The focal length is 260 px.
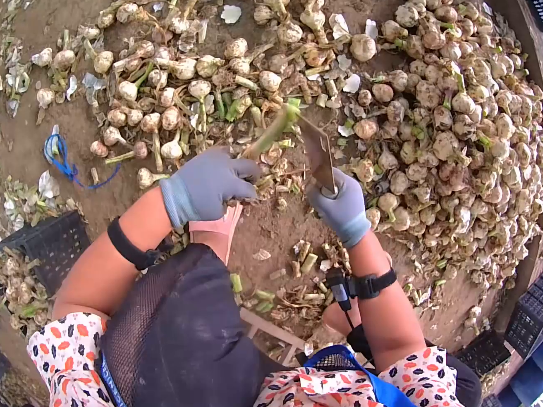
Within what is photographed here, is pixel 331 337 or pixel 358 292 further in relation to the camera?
pixel 331 337

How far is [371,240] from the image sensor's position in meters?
0.365

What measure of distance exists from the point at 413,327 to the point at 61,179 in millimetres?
843

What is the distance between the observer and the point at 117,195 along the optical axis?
554 mm

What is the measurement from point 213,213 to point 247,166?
7.6cm

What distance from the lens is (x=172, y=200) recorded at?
0.301 meters

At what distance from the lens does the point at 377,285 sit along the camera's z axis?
342 mm

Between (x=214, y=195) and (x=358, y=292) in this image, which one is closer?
(x=214, y=195)

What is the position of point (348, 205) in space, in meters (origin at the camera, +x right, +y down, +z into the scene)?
(0.112, 0.004, 0.360)

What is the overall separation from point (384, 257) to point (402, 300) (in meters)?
0.076

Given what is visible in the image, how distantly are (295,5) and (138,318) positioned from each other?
61.2 cm

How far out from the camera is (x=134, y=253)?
29.1cm

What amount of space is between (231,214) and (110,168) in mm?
327

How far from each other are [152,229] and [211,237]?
0.707 ft

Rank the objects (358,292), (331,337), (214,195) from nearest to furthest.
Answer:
(214,195), (358,292), (331,337)

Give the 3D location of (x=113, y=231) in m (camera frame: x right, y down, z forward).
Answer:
(-0.203, 0.036, 0.282)

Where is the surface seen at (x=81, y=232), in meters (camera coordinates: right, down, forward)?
(-0.501, 0.077, 0.534)

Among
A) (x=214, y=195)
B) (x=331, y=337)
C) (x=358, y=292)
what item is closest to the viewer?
(x=214, y=195)

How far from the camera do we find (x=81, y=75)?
452 mm

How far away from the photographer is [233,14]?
1.424 feet

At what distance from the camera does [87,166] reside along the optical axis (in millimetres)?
518

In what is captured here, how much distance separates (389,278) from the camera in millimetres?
350
